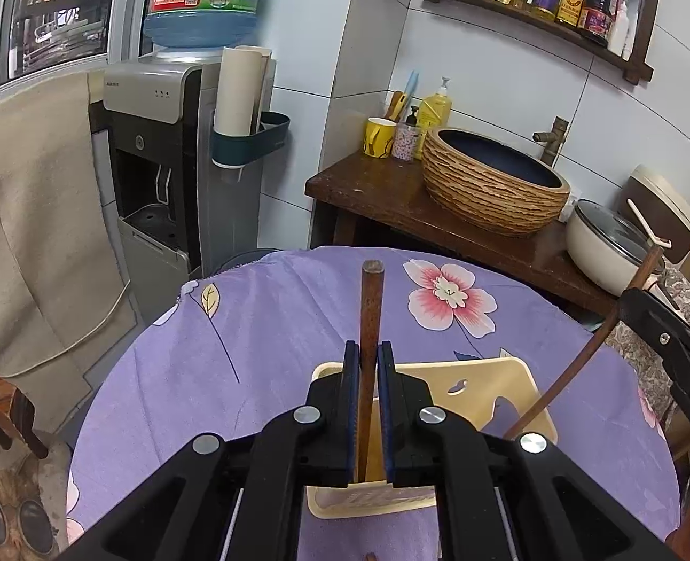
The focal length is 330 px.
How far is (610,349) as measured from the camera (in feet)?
1.35

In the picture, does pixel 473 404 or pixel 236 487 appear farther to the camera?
pixel 473 404

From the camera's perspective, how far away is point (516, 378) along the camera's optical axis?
0.20 meters

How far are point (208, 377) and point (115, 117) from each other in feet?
2.13

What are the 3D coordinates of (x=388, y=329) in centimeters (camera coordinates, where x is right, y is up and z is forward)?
(5.4, -6.1, 40.7)

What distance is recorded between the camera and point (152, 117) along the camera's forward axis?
495 millimetres

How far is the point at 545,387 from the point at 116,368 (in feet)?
1.72

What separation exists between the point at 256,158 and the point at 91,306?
68.8 cm

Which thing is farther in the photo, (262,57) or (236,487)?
(262,57)

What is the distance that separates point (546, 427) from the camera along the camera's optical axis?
161 mm

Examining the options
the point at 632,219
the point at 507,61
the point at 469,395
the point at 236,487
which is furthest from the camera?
the point at 507,61

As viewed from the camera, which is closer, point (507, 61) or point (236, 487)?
point (236, 487)

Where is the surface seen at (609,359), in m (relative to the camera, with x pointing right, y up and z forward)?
(0.427, -0.137, 0.397)

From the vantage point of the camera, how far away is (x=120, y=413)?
25.3cm

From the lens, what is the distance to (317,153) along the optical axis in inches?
28.96

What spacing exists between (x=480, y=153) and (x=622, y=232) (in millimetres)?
456

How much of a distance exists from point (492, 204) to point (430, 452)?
2.070ft

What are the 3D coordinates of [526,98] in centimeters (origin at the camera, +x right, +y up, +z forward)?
(54.1, 54.5, 76.6)

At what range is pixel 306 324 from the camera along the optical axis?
1.270 ft

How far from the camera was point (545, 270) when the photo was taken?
0.59m

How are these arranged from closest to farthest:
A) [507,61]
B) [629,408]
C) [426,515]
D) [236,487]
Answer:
[236,487] → [426,515] → [629,408] → [507,61]

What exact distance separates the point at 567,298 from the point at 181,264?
86.9 centimetres

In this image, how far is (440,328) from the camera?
0.42 m
